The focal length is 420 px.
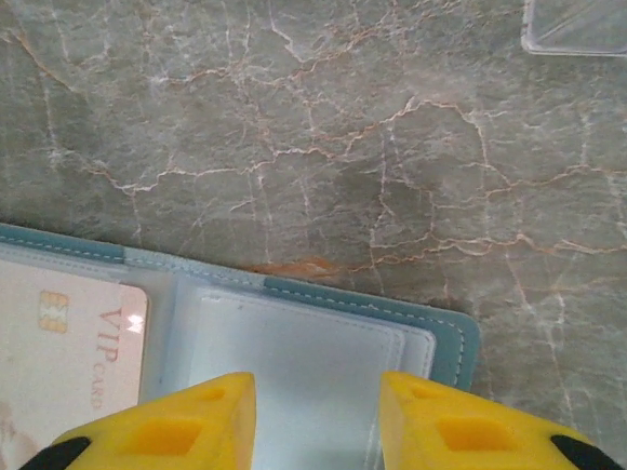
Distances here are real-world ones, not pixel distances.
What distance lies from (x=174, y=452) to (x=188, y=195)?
6.9cm

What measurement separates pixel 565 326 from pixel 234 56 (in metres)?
0.11

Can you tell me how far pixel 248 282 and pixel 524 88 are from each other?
8.8 centimetres

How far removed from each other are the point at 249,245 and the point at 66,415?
0.239 ft

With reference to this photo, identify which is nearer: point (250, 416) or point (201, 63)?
point (250, 416)

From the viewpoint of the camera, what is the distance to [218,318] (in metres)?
0.12

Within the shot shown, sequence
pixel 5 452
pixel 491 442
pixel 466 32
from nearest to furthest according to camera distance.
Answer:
pixel 491 442, pixel 466 32, pixel 5 452

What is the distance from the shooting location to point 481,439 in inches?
2.82

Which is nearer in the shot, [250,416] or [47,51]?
[250,416]

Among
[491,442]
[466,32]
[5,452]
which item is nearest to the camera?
[491,442]

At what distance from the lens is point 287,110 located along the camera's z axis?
4.46 inches

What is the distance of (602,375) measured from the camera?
4.25 inches

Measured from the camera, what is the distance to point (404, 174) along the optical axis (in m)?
0.11

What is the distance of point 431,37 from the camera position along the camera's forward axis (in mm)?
105

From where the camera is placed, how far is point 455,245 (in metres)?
0.11

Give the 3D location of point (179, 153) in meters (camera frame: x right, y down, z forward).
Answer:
(-0.038, -0.023, 0.119)

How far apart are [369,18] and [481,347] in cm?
9.1

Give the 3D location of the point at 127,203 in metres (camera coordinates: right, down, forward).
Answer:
(-0.055, -0.009, 0.124)

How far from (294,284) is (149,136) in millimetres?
59

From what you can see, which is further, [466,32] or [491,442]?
[466,32]

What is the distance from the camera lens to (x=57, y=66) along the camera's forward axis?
4.82 inches

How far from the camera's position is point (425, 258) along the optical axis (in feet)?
0.37

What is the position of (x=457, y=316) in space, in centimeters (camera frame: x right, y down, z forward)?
(3.8, 2.2, 11.2)
